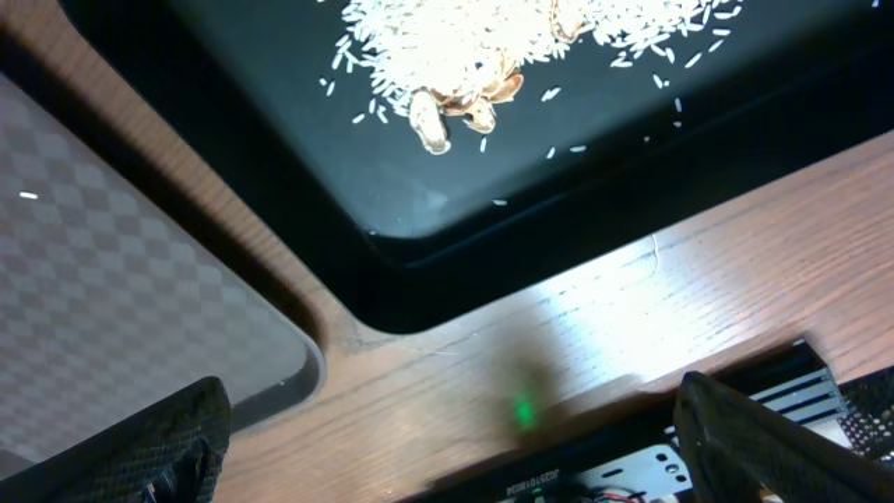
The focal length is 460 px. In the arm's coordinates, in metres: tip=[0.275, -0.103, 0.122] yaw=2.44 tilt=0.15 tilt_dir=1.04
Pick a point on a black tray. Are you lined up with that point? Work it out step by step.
Black tray: pixel (380, 210)
Going straight down, the gripper lands at: (436, 167)
Gap right in the picture ~ -0.027 m
Gap up in the picture ~ -0.023 m
Picture right, in the arm's axes = (cos(yaw), sin(yaw)) = (cos(2.44), sin(2.44)) = (-0.764, 0.645)
Picture up, in the arm's axes = (-sin(yaw), cos(yaw)) = (-0.645, -0.764)
Move = gap right * picture right + gap up * picture up = -0.027 * (-0.764, 0.645) + (-0.023) * (-0.645, -0.764) = (0.035, 0.000) m
Goal = tip + move = (0.275, -0.103) + (0.035, 0.000) = (0.310, -0.103) m
Length of the move = sqrt(0.035**2 + 0.000**2) = 0.035 m
Lined up (within 0.02 m)? 0.035 >= 0.02, so no
